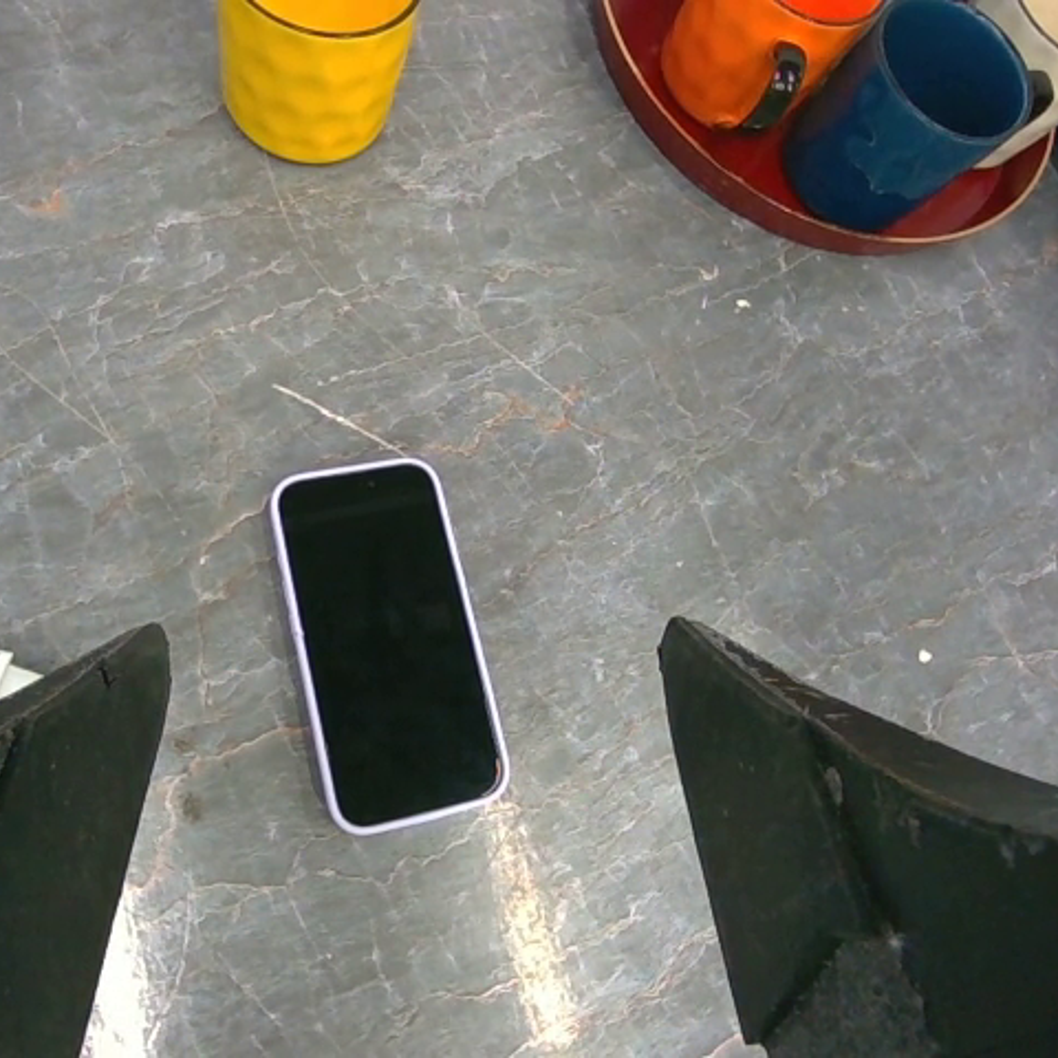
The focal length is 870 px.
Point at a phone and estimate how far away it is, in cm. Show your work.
Position in the image: (404, 721)
Endpoints: (350, 468), (424, 820)
Span in pixels = sqrt((424 - 350)^2 + (820 - 468)^2) = 360 px
True span ≈ 14.9 cm
Depth = focal length * true span / span in pixels = 870 * 14.9 / 360 = 36.0 cm
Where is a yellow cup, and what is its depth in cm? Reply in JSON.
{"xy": [311, 67], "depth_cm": 36.2}
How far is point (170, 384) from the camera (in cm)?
38.2
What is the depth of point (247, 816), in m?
0.339
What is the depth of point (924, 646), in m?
0.427
